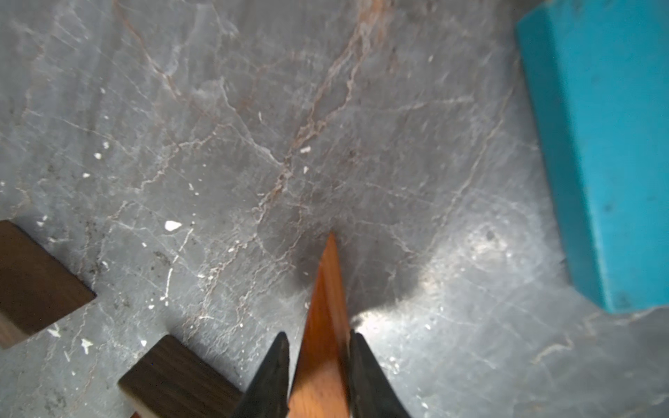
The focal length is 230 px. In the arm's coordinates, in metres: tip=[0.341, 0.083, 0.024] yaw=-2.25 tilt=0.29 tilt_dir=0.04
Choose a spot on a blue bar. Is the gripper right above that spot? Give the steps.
Blue bar: pixel (597, 145)
Spot straight below the gripper: (323, 343)
Gap right in the picture ~ 0.077 m
Gap up in the picture ~ 0.074 m
Picture right, in the arm's axes = (cos(yaw), sin(yaw)) = (cos(-2.25), sin(-2.25)) = (-0.628, -0.778)
Picture up, in the arm's axes = (-sin(yaw), cos(yaw)) = (0.778, -0.628)
Move = gap right * picture right + gap up * picture up = 0.077 * (-0.628, -0.778) + 0.074 * (0.778, -0.628) = (0.009, -0.106) m
Goal = tip + move = (0.341, 0.083) + (0.009, -0.106) = (0.350, -0.023) m
Length of the move = sqrt(0.009**2 + (-0.106)**2) = 0.106 m
Lined up (within 0.02 m)? 0.106 >= 0.02, so no
